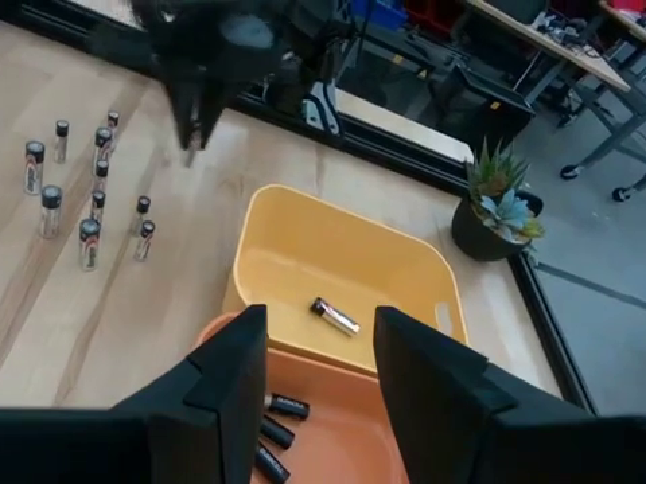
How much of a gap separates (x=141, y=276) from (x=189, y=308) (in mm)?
48

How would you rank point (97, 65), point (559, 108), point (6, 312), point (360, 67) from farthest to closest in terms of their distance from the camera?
point (559, 108), point (360, 67), point (97, 65), point (6, 312)

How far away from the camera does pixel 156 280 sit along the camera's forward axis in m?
0.35

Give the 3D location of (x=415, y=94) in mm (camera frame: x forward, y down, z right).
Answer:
(2379, -785, 483)

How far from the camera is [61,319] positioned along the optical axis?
0.971 feet

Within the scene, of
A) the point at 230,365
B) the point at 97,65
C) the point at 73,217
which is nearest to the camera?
the point at 230,365

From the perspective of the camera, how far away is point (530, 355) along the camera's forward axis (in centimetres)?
52.1

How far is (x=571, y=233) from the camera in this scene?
279.3 cm

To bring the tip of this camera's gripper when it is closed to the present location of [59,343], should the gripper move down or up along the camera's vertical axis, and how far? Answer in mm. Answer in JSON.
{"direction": "down", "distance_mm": 51}

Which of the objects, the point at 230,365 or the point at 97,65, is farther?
the point at 97,65

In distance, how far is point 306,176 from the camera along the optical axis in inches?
21.49

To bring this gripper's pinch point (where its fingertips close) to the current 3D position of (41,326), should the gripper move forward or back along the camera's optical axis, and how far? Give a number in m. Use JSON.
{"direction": "forward", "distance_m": 0.177}

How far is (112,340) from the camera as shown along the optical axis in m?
0.30

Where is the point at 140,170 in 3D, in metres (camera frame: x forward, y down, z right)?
(0.423, -0.073, -0.184)

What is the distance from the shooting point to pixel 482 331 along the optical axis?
0.51 meters

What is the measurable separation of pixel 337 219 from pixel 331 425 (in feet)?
0.57

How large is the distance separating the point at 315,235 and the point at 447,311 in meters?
0.14

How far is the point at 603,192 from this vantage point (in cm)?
351.7

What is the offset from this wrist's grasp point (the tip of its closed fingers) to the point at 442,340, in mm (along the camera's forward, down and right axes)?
(-23, 0, 23)

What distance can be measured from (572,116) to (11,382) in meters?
4.67

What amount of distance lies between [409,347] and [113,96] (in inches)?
19.76

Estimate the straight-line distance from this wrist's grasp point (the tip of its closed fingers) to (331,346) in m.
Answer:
0.29

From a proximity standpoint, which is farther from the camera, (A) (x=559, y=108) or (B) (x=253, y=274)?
(A) (x=559, y=108)

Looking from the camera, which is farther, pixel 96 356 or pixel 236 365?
pixel 96 356

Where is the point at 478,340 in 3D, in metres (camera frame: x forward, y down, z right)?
(0.496, 0.109, 0.170)

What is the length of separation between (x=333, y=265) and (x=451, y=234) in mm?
240

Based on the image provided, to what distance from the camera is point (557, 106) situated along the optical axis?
13.155 ft
